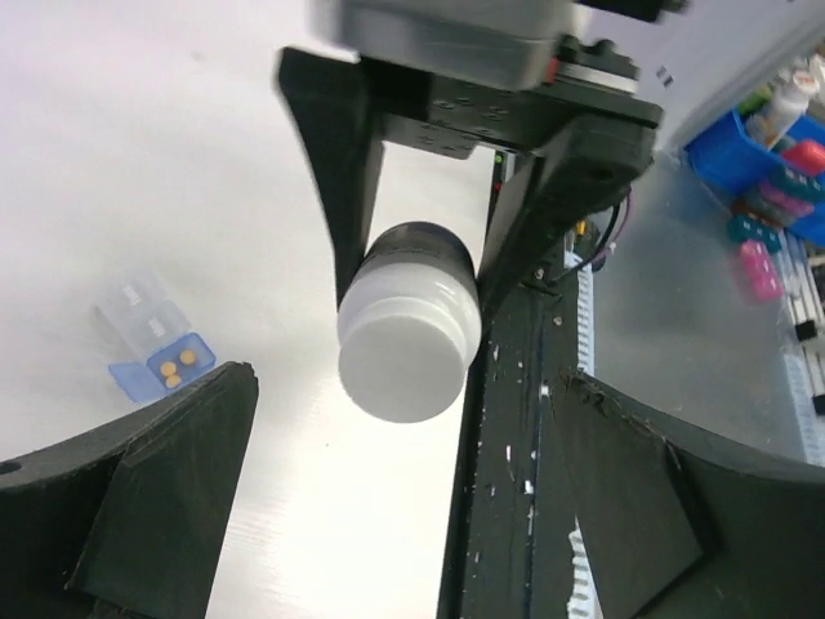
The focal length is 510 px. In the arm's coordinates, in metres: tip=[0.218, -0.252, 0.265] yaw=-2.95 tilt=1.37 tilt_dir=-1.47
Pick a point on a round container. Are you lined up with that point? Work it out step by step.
Round container: pixel (407, 312)
Going straight down, the gripper lands at: (398, 377)
Error right in the picture ≈ -0.002 m
Error up in the picture ≈ 0.015 m
Picture right, in the arm's axes = (cos(yaw), sin(yaw)) = (cos(-2.95), sin(-2.95)) = (-0.982, -0.190)
Picture up, in the arm's axes = (-sin(yaw), cos(yaw)) = (0.190, -0.982)
Move = error right × picture right + error up × picture up = -0.002 × (-0.982, -0.190) + 0.015 × (0.190, -0.982) = (0.005, -0.014) m
Target = tip + move = (0.218, -0.252) + (0.005, -0.014) = (0.223, -0.266) m
Length of the move = √(0.005² + (-0.014)²) = 0.015 m
Lined up (within 0.02 m)? 0.015 < 0.02, so yes
